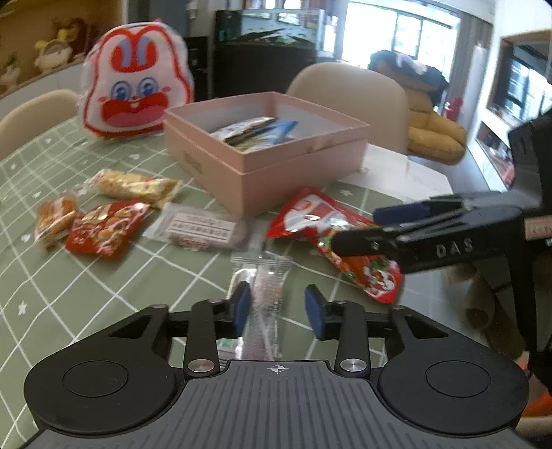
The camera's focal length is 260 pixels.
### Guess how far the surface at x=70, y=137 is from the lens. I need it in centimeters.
About 38.3 cm from the camera.

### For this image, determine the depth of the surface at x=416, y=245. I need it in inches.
About 4.7 in from the camera.

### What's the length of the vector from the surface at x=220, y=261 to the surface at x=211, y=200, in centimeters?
~8.7 cm

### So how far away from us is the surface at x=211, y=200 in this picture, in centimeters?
Roughly 26.3 cm from the viewpoint.

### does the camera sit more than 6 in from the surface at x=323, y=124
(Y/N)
Y.

